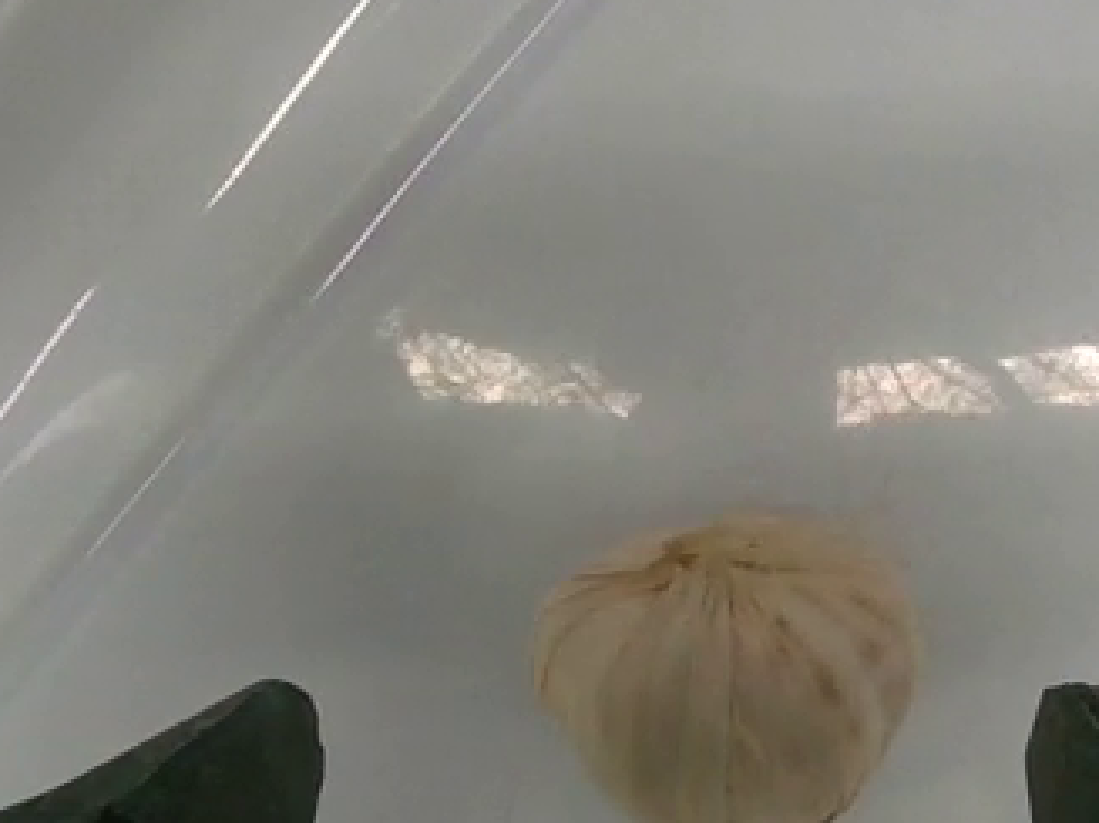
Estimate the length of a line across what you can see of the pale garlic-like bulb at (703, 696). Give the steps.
Actual size ≈ 4.4 cm
Opposite edges: (583, 760), (905, 591)
Size in the image = √((905 - 583)² + (760 - 591)²) = 364 px
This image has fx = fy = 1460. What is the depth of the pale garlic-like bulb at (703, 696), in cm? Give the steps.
Distance from the camera = focal length × actual size / size in the image = 1460 × 4.4 / 364 = 17.6 cm
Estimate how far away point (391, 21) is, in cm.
19.6
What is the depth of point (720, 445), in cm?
20.5
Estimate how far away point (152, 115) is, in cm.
19.6
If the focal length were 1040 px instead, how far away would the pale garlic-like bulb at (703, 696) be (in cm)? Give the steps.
Distance from the camera = focal length × actual size / size in the image = 1040 × 4.4 / 364 = 12.6 cm
